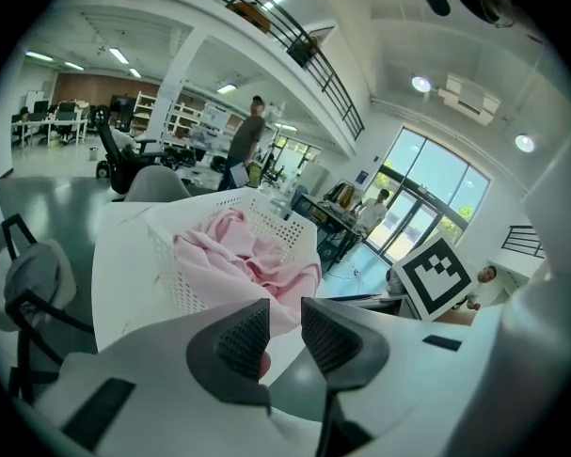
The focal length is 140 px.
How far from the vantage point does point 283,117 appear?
4.501m

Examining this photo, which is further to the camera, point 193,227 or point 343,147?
point 343,147

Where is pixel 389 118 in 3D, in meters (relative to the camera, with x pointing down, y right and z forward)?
(-4.074, 3.874, 3.799)

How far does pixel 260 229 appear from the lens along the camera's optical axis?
49.1 cm

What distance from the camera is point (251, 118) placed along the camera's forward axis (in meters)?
1.640

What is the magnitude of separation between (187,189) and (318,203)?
229.6cm

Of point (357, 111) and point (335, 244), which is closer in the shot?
point (335, 244)

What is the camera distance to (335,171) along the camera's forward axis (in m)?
5.215

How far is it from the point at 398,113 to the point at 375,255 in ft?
17.143

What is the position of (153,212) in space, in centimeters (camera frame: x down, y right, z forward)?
(-2.3, -19.4, 16.6)

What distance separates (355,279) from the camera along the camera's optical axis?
8.448 ft

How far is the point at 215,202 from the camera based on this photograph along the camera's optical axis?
324 mm

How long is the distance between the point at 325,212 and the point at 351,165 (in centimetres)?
393.8

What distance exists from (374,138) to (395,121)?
1.092 meters

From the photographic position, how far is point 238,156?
1812 mm

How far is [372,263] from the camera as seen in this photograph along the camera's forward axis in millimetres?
3629

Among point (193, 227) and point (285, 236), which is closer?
point (193, 227)

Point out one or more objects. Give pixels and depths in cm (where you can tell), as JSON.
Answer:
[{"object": "basket", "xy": [274, 220], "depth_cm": 47.2}, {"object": "clothes", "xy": [239, 252]}]
